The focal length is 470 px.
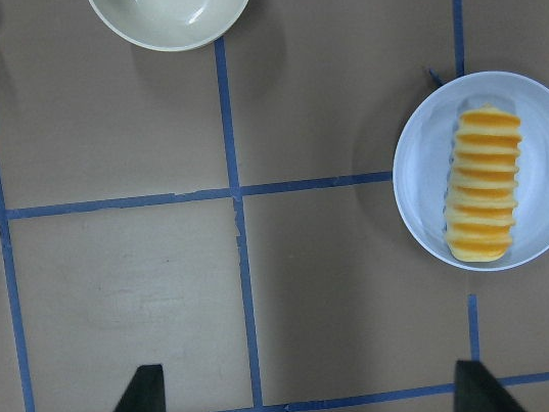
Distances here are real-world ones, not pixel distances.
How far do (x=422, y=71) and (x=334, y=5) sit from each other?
112 mm

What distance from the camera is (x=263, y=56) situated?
1.558 ft

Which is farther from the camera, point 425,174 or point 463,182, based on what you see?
point 425,174

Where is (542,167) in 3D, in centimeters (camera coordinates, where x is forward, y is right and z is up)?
(50.1, 28.4, 4.1)

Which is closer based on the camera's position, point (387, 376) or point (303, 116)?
point (303, 116)

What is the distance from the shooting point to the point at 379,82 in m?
0.484

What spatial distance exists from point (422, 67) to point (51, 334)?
0.476 metres

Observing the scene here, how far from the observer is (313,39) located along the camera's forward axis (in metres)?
0.476

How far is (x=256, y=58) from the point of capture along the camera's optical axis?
0.475 metres

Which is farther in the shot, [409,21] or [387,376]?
[387,376]

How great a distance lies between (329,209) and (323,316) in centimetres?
11.6

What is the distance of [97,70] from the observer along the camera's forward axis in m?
0.469

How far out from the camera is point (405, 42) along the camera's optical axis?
0.481 m

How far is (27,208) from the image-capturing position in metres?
0.481

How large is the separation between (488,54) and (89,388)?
547 mm

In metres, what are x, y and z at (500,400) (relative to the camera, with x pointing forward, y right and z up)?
(0.121, 0.057, -0.049)

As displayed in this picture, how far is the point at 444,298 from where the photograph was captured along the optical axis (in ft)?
1.685

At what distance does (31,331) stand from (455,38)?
535 millimetres

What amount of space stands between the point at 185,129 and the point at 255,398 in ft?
0.973

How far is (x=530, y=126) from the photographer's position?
49.4cm

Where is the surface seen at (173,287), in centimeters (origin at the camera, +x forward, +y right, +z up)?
(49.7, -10.6, -8.6)
